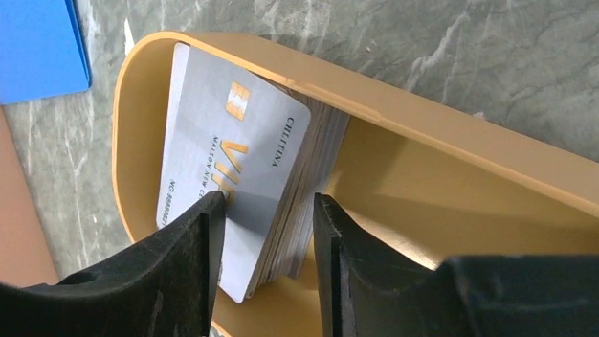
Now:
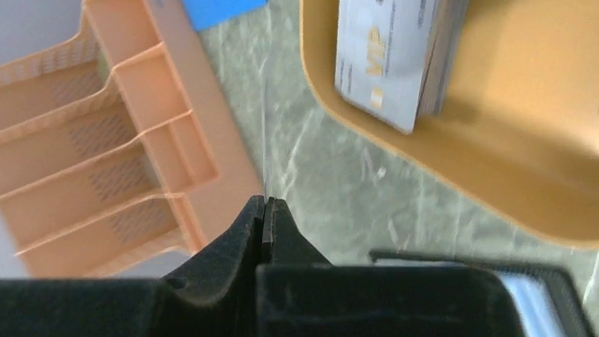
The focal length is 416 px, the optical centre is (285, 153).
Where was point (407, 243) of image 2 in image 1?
out of view
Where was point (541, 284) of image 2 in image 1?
out of view
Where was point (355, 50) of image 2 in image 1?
[186, 185]
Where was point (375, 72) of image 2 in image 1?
hidden
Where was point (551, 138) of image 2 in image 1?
hidden
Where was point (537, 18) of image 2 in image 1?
[425, 184]
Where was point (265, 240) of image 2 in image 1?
on the gripper
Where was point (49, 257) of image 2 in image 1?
out of view
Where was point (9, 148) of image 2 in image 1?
out of view
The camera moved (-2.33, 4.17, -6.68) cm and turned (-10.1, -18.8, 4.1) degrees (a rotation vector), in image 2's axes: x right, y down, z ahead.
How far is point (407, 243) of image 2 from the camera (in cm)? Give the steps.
Same point in image 1: out of view, so can't triangulate
Depth ≈ 31.6 cm
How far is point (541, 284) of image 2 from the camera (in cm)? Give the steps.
Same point in image 1: out of view, so can't triangulate
Depth ≈ 22.7 cm
